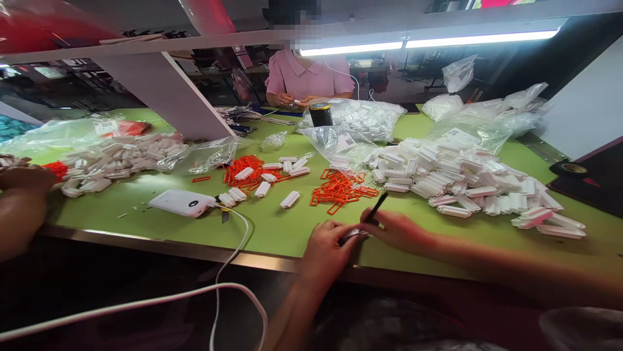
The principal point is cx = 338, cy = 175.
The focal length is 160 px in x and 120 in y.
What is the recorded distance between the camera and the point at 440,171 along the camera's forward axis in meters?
0.376

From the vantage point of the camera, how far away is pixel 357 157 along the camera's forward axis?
496 mm

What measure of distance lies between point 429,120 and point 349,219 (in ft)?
2.240

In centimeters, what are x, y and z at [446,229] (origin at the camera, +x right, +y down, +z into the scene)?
(21.0, 14.1, 30.9)

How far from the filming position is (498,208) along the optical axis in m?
0.319

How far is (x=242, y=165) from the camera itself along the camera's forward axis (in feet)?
1.608

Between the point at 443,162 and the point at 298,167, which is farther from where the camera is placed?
the point at 298,167

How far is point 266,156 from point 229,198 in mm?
232

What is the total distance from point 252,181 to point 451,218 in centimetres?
50.2

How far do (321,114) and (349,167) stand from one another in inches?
9.18

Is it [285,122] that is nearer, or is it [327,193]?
[327,193]

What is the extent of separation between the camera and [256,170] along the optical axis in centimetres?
48.1

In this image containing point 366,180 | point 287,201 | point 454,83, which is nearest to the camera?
point 287,201

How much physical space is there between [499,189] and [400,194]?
21.0 centimetres

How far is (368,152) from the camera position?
1.672 feet

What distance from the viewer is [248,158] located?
0.525 m

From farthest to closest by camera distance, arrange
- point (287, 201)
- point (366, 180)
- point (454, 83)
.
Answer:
point (454, 83) > point (366, 180) > point (287, 201)

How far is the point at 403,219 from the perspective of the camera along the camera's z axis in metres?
0.250

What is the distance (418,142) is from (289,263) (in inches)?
19.91

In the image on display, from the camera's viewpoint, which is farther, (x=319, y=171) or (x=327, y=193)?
(x=319, y=171)

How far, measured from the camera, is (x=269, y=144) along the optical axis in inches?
21.64

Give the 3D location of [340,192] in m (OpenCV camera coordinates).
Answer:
(0.004, 0.058, 0.390)

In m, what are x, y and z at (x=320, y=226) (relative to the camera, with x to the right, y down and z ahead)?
(-0.034, 0.127, 0.292)
